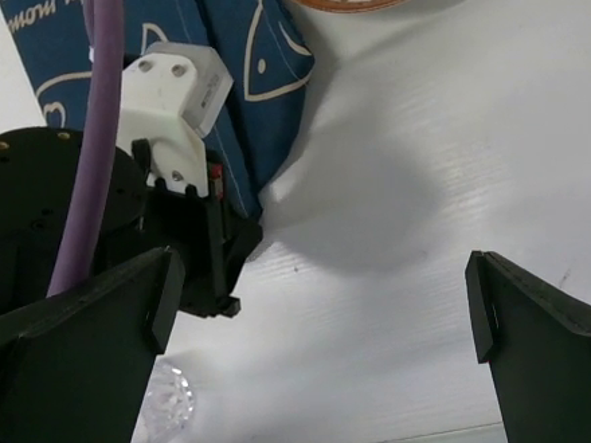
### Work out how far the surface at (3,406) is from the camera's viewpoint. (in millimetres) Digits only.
83

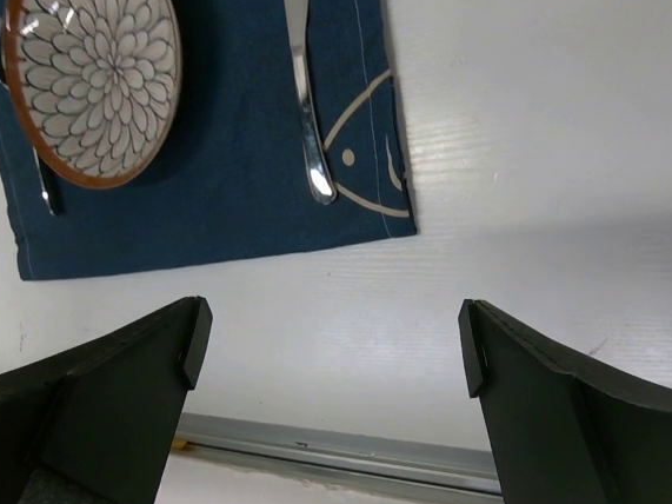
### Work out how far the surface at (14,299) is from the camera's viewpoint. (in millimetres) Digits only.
554

